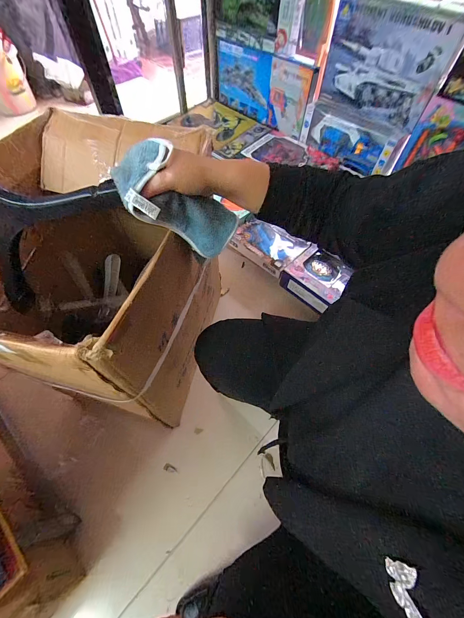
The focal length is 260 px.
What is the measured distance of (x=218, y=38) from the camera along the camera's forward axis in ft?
4.799

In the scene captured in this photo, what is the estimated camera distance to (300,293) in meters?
0.969

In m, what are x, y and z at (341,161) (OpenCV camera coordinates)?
(0.577, -0.780, 1.394)

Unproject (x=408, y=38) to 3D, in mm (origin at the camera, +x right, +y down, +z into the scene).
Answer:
(703, -1077, 1051)

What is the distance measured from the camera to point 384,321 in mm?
451

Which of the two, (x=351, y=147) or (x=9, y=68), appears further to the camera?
(x=9, y=68)

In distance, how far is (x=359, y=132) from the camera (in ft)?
4.223

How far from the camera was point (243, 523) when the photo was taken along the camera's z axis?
0.716 m

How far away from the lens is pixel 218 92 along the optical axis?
65.09 inches

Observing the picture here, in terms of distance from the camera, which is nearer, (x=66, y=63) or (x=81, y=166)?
(x=81, y=166)

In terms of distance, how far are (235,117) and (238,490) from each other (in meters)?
1.860

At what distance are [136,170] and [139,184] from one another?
0.062ft

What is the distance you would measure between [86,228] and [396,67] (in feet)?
4.623

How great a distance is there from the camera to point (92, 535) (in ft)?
2.297

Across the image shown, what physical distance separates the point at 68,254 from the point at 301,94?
1.414m

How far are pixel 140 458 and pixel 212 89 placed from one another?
2.006 m

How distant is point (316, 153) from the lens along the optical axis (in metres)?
1.391

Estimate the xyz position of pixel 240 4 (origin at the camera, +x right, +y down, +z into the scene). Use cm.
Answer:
(4.7, -159.5, 138.4)

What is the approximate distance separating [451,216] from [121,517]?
3.276ft

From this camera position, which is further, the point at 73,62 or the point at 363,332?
the point at 73,62

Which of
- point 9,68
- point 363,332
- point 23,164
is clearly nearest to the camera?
point 363,332

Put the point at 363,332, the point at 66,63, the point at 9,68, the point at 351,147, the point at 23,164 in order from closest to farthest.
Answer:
the point at 363,332 < the point at 23,164 < the point at 351,147 < the point at 9,68 < the point at 66,63

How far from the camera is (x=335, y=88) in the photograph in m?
1.306
